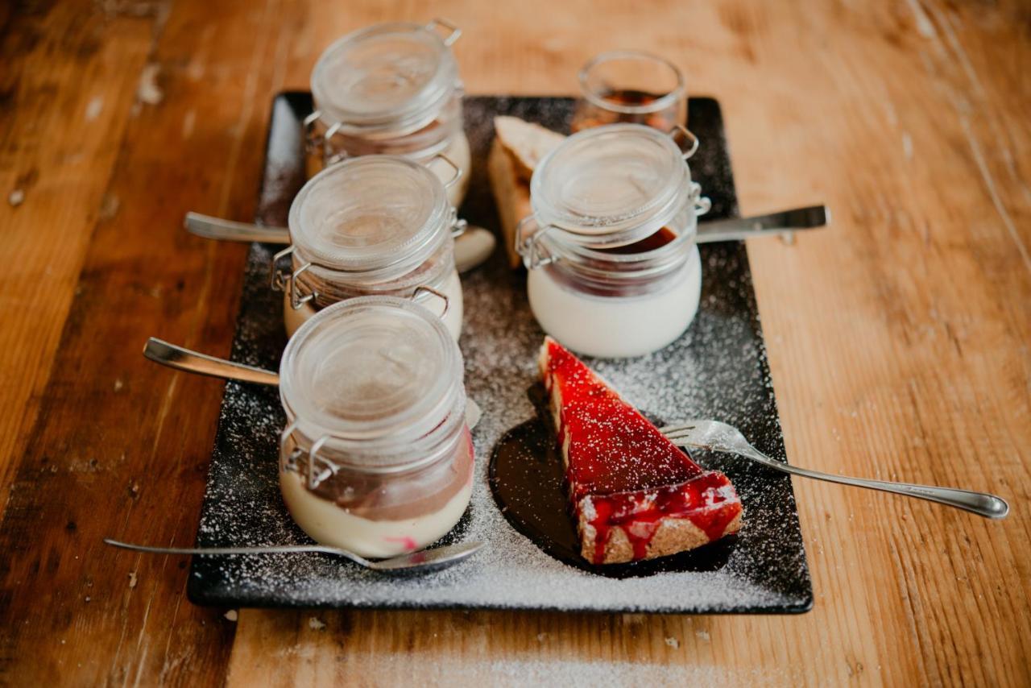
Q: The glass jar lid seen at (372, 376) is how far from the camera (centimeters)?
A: 52.3
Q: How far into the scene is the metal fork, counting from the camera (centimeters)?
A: 57.1
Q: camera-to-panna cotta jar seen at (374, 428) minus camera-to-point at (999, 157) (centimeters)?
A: -23.7
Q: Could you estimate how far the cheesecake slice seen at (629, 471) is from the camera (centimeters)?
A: 55.1
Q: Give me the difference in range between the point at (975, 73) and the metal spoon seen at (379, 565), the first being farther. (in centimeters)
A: 25.8
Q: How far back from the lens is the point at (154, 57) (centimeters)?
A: 79.5
